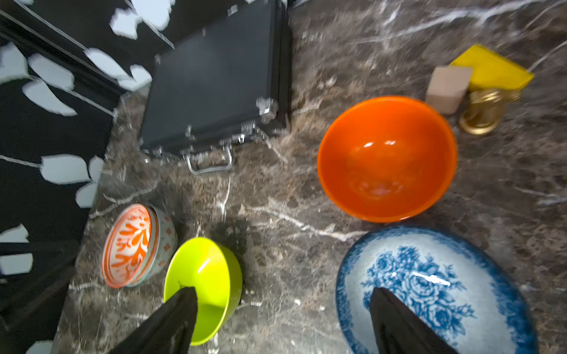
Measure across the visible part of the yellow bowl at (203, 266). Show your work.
True size ≈ 11.2 cm
Edge pixels: (180, 247), (225, 321)
Apparent size = √((225 - 180)² + (321 - 247)²) = 87 px
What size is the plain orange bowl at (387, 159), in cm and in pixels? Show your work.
True size ≈ 10.9 cm
Edge pixels: (368, 100), (405, 218)
Apparent size = √((405 - 368)² + (218 - 100)²) = 124 px
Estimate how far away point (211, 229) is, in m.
0.326
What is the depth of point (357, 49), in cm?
28.2
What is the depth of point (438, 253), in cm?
16.9
